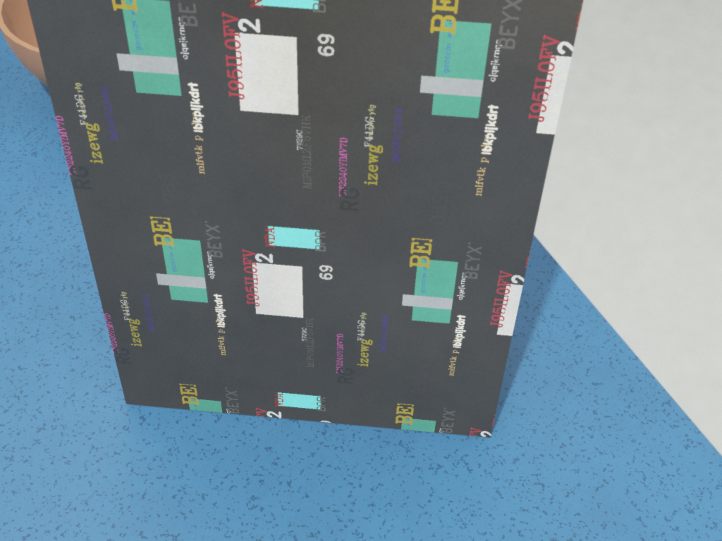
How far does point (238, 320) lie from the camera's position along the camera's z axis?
0.314 meters

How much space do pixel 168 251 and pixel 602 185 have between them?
65.91 inches

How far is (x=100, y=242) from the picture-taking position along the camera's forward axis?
29.5 cm

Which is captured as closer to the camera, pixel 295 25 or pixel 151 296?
pixel 295 25

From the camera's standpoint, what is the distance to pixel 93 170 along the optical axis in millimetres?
274

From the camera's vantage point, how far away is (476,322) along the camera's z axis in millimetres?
304

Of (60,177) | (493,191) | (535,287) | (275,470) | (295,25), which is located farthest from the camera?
(60,177)

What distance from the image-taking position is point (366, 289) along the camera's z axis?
29.8 centimetres

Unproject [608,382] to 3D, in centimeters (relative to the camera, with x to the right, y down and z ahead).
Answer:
(10.2, 4.6, 37.0)

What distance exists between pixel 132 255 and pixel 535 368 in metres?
0.173

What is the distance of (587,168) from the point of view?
1905mm

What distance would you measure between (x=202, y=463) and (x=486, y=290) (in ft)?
0.416

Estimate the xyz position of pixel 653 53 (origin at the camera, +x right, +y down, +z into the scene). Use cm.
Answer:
(73.4, -54.6, 226.0)

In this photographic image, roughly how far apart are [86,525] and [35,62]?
249 mm

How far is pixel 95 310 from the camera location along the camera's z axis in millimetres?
391

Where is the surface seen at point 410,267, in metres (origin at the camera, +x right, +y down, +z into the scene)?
(0.016, -0.001, 0.289)

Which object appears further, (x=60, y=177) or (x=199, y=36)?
(x=60, y=177)

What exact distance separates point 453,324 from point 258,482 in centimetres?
9.5

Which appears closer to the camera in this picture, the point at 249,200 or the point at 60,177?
the point at 249,200

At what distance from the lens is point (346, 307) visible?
1.000 ft

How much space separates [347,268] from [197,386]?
0.291 ft

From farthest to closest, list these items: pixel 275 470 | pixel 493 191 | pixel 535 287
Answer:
pixel 535 287
pixel 275 470
pixel 493 191

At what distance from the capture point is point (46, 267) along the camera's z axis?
410 millimetres
